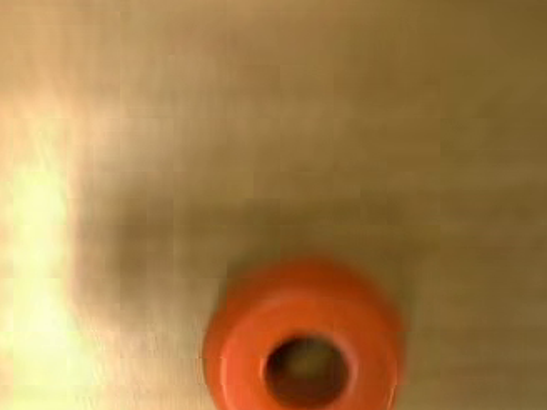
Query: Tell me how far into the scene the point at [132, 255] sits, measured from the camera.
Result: In camera coordinates, the point at [132, 255] has a depth of 149 mm.
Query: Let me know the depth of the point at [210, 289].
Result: The camera sees the point at [210, 289] at a depth of 152 mm.
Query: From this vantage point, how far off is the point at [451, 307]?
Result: From where the picture was taken, the point at [451, 307] is about 155 mm away.
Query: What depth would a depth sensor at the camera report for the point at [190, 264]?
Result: The point at [190, 264] sits 150 mm from the camera.
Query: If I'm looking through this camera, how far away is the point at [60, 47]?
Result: The distance between the camera and the point at [60, 47] comes out to 140 mm.
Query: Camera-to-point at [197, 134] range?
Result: The distance between the camera and the point at [197, 134] comes out to 145 mm.
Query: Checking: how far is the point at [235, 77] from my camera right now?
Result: Measured from the camera, the point at [235, 77] is 143 mm away.
